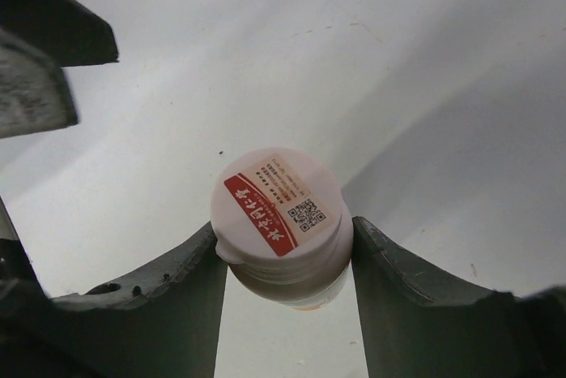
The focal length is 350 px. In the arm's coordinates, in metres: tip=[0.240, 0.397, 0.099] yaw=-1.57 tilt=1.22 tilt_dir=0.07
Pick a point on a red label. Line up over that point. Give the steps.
Red label: pixel (257, 205)
Spot straight below the gripper: (290, 224)
Gap right in the image ≈ 0.000 m
Gap up in the image ≈ -0.006 m (measured in the arm's xy plane; from this camera angle, the point appears above the landing spot)
Image right, in the arm's axes = (cos(yaw), sin(yaw)) = (cos(-1.57), sin(-1.57)) = (0.001, -1.000)
Image up, in the arm's axes = (-sin(yaw), cos(yaw)) = (1.000, 0.001)
Move = gap right * image right + gap up * image up = 0.000 * (0.001, -1.000) + (-0.006) * (1.000, 0.001) = (-0.006, 0.000) m
New position = tip + move = (0.240, 0.397) + (-0.006, 0.000) = (0.234, 0.397) m
Distance to move = sqrt((-0.006)^2 + 0.000^2) = 0.006 m
Already lined up (within 0.02 m)? 0.006 < 0.02, so yes
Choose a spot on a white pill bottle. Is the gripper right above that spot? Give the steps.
White pill bottle: pixel (280, 216)
Spot straight below the gripper: (290, 224)
Gap right in the image ≈ 0.007 m (measured in the arm's xy plane; from this camera angle, the point appears left of the landing spot)
Gap up in the image ≈ -0.009 m (measured in the arm's xy plane; from this camera angle, the point appears above the landing spot)
Image right, in the arm's axes = (cos(yaw), sin(yaw)) = (cos(-1.57), sin(-1.57)) = (0.001, -1.000)
Image up, in the arm's axes = (-sin(yaw), cos(yaw)) = (1.000, 0.001)
Move = gap right * image right + gap up * image up = 0.007 * (0.001, -1.000) + (-0.009) * (1.000, 0.001) = (-0.009, -0.007) m
New position = tip + move = (0.240, 0.397) + (-0.009, -0.007) = (0.231, 0.390) m
Distance to move = sqrt((-0.009)^2 + (-0.007)^2) = 0.011 m
Lined up (within 0.02 m)? 0.011 < 0.02, so yes
